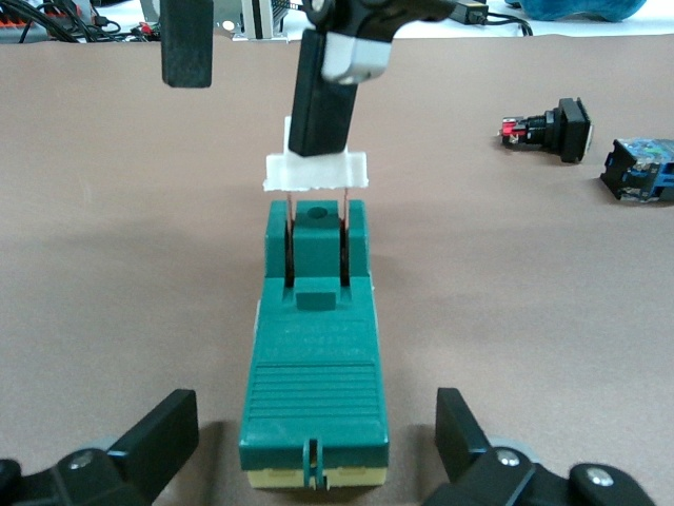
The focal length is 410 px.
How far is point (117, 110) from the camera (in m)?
0.392
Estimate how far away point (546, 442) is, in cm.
14.4
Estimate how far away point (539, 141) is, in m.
0.323
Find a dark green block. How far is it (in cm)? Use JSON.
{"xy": [314, 359], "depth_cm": 13.4}
